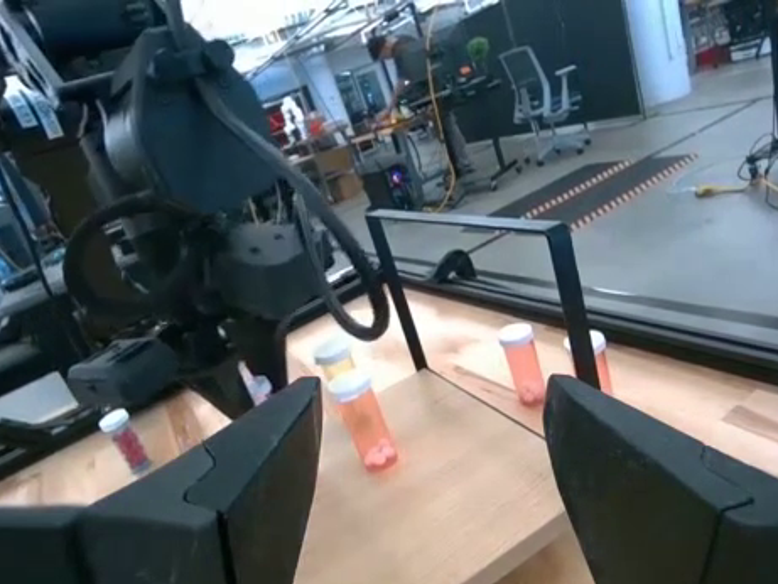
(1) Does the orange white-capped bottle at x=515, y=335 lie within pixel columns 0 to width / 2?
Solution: no
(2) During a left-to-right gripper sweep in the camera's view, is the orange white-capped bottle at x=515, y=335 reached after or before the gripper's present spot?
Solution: after
